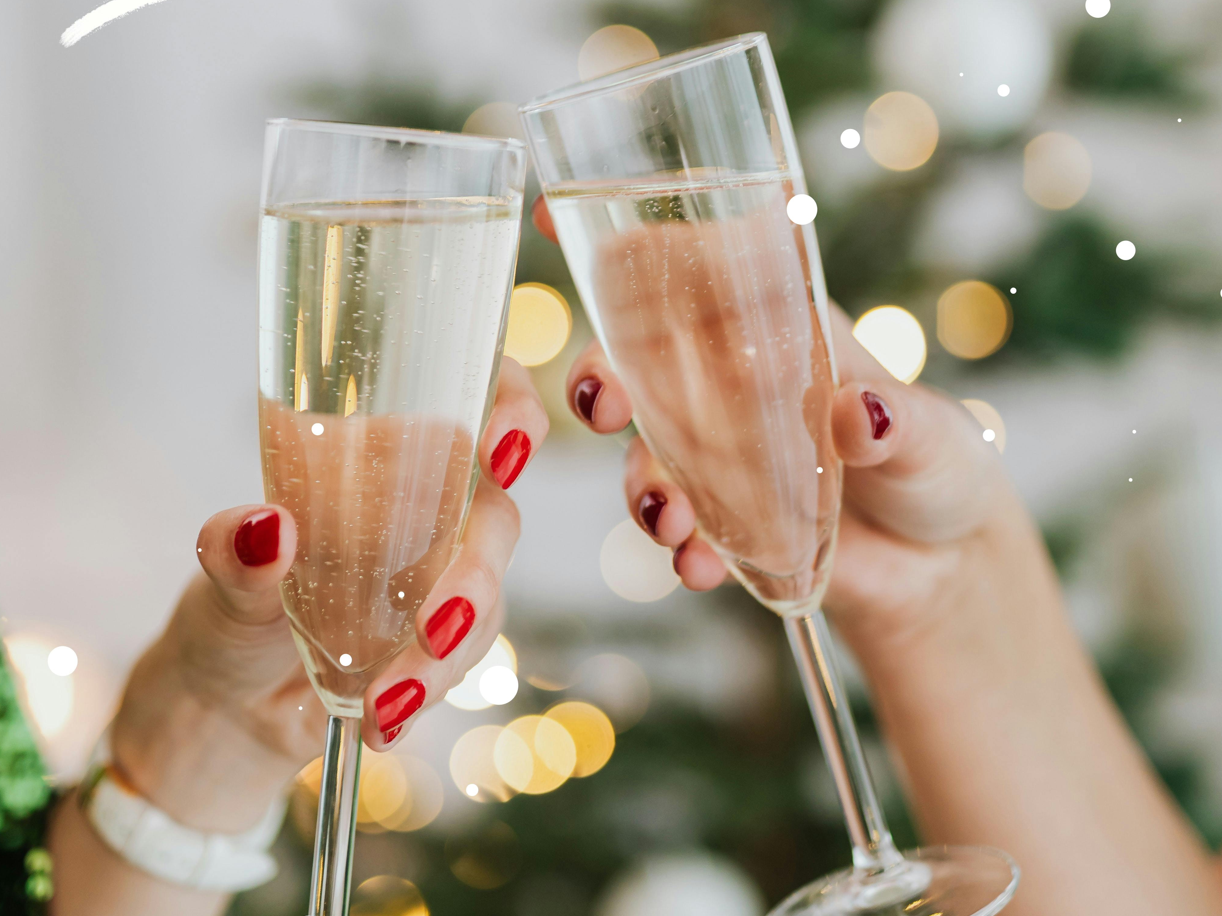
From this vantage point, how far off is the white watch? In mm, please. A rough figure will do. 539 mm.
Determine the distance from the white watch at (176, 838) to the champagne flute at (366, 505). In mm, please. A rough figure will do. 181 mm.
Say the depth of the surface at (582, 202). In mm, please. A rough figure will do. 430 mm.
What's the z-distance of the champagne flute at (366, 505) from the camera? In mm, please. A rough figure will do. 414 mm.
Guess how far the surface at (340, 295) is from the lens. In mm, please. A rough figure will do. 406 mm.
